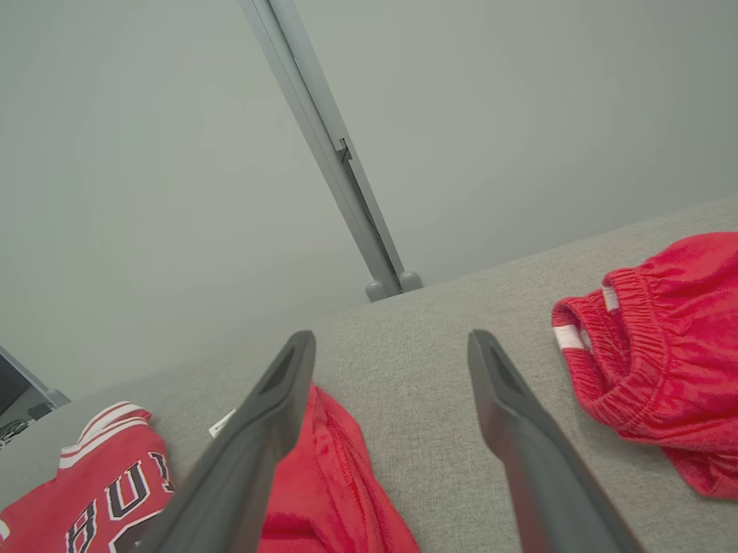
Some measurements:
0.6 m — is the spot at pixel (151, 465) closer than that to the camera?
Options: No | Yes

Yes

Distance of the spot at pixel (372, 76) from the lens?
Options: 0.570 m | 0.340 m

0.570 m

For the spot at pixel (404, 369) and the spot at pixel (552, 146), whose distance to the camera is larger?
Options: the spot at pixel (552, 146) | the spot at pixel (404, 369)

the spot at pixel (552, 146)

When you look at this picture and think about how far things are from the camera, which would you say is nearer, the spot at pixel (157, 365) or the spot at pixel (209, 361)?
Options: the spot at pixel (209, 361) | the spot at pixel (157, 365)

the spot at pixel (209, 361)

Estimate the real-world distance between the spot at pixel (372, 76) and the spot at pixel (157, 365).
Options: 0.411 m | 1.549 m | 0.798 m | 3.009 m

0.798 m

